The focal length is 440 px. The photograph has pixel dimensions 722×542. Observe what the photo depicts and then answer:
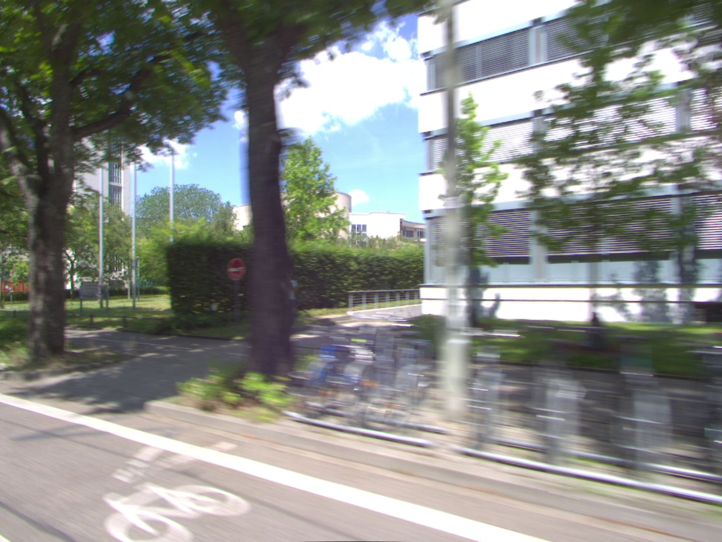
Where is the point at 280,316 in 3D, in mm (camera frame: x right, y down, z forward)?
(-1039, 561, 5668)

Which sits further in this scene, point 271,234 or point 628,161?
point 628,161

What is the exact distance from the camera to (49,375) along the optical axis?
789 cm

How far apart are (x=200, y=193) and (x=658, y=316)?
54.1m

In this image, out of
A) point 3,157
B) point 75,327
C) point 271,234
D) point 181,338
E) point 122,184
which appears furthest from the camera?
point 122,184

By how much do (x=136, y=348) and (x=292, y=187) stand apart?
20.4m

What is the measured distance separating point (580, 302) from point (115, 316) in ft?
59.9

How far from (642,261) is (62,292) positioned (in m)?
15.9

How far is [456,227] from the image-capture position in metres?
4.81

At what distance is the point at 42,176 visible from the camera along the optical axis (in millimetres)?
9498

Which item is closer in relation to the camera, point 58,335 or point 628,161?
point 628,161

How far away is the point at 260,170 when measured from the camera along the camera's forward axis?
5703 mm

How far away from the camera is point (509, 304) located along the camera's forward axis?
16.0 metres

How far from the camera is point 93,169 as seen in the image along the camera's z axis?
43.0 ft

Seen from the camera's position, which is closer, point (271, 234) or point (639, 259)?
point (271, 234)

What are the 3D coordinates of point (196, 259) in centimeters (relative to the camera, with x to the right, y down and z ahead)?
(-551, -39, 1476)

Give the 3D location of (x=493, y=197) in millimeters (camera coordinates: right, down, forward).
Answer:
(4201, -2244, 14168)

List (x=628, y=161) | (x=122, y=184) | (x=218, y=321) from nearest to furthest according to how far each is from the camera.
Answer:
1. (x=628, y=161)
2. (x=218, y=321)
3. (x=122, y=184)

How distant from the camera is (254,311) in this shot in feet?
19.2

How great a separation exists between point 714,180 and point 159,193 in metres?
59.1

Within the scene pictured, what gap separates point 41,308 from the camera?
8.66 m

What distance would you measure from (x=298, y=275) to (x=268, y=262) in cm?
1336

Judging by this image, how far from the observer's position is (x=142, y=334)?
13.7 m
